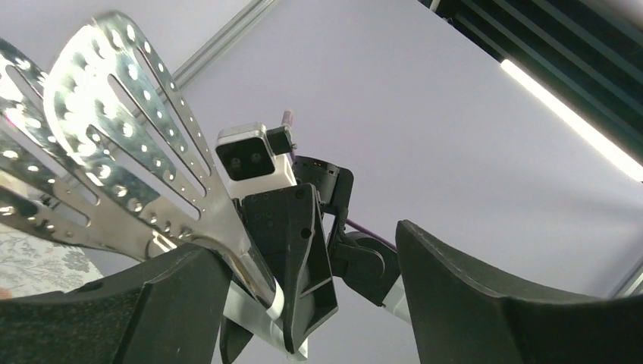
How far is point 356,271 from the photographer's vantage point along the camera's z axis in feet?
1.089

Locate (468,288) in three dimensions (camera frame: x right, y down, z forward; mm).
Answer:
(36, 25, 79)

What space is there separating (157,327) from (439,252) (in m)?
0.081

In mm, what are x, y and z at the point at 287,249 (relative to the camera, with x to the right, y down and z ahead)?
(-25, 45, 232)

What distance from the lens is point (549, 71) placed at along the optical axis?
2.185 m

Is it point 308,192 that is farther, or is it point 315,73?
point 315,73

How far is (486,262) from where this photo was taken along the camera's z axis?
67.5cm

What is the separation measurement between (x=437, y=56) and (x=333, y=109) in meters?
0.270

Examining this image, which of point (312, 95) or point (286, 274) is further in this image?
point (312, 95)

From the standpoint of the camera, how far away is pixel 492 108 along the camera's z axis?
717 millimetres

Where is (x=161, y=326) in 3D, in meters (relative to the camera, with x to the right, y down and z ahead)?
(-0.040, 0.034, 0.079)

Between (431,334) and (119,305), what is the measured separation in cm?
9.1

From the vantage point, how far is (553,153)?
69.3 centimetres

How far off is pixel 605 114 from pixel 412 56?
2140mm

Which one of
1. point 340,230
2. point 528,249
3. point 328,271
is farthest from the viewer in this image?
point 528,249

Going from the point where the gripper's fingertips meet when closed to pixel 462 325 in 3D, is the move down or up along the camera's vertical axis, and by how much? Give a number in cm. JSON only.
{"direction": "down", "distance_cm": 1.7}

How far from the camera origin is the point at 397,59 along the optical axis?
0.750m

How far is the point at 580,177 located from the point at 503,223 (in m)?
0.190

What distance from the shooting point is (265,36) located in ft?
2.570

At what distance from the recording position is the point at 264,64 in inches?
30.49

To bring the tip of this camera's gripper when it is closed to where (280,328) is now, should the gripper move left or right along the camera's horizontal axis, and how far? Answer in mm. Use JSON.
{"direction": "left", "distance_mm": 23}

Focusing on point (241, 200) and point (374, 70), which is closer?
point (241, 200)

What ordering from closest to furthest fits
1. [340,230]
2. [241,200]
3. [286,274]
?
[286,274]
[241,200]
[340,230]

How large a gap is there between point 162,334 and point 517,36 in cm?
273.7

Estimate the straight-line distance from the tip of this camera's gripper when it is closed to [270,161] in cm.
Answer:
14.2

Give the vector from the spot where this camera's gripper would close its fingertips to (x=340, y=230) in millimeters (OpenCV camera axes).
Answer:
(21, 28, 196)

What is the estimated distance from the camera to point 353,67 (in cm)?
75.5
